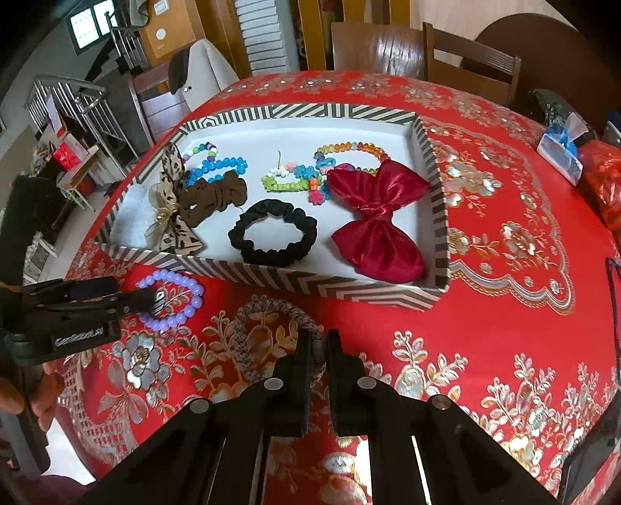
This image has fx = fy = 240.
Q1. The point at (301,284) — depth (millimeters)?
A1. 150 mm

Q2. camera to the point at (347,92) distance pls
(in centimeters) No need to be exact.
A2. 33 cm

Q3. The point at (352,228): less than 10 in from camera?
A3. yes

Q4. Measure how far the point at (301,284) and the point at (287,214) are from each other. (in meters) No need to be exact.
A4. 0.07 m

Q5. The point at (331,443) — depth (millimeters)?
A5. 119 mm

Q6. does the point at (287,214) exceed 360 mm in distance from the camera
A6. no

